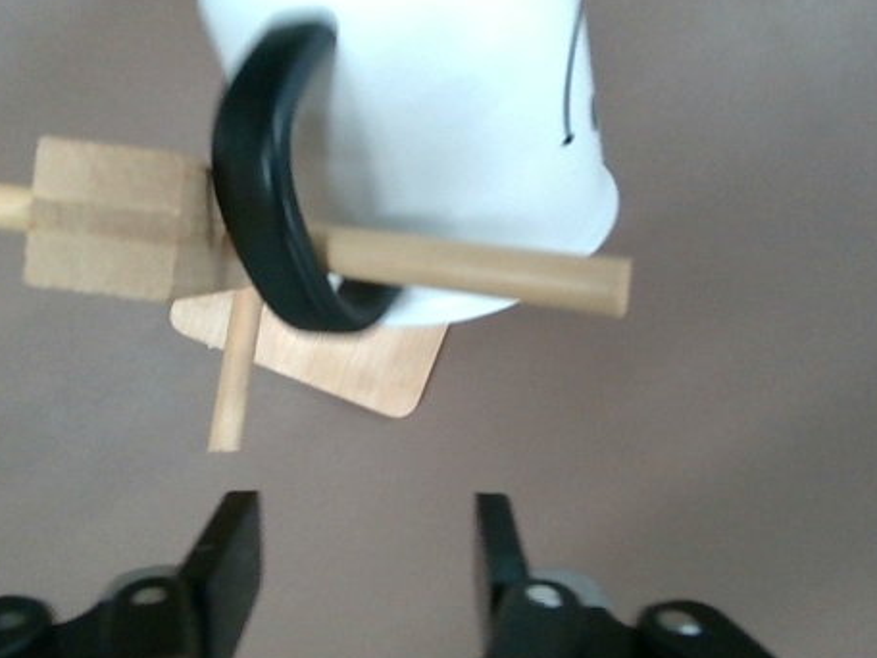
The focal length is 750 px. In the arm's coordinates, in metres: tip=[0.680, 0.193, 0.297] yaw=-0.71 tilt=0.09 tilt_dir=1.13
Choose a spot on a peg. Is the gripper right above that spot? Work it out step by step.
Peg: pixel (520, 268)
Where the gripper would land: (408, 378)
Offset right in the picture ≈ 0.032 m
Offset up in the picture ≈ 0.063 m
Picture right, in the arm's axes = (cos(yaw), sin(yaw)) = (cos(-0.71), sin(-0.71)) = (0.758, -0.652)
Picture up, in the arm's axes = (-sin(yaw), cos(yaw)) = (0.652, 0.758)
Move = offset right × picture right + offset up × picture up = 0.032 × (0.758, -0.652) + 0.063 × (0.652, 0.758) = (0.065, 0.027) m
Goal = tip + move = (0.680, 0.193) + (0.065, 0.027) = (0.745, 0.220) m
Length of the move = √(0.065² + 0.027²) = 0.070 m
Lined up (within 0.02 m)? 0.070 ≥ 0.02, so no
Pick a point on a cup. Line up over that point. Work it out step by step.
Cup: pixel (425, 75)
Where the gripper would land: (408, 378)
Offset right in the picture ≈ 0.015 m
Offset up in the picture ≈ 0.102 m
Picture right, in the arm's axes = (cos(yaw), sin(yaw)) = (cos(-0.71), sin(-0.71)) = (0.758, -0.652)
Picture up, in the arm's axes = (-sin(yaw), cos(yaw)) = (0.652, 0.758)
Move = offset right × picture right + offset up × picture up = 0.015 × (0.758, -0.652) + 0.102 × (0.652, 0.758) = (0.078, 0.068) m
Goal = tip + move = (0.680, 0.193) + (0.078, 0.068) = (0.758, 0.261) m
Length of the move = √(0.078² + 0.068²) = 0.103 m
Already lined up (within 0.02 m)? 0.103 ≥ 0.02, so no
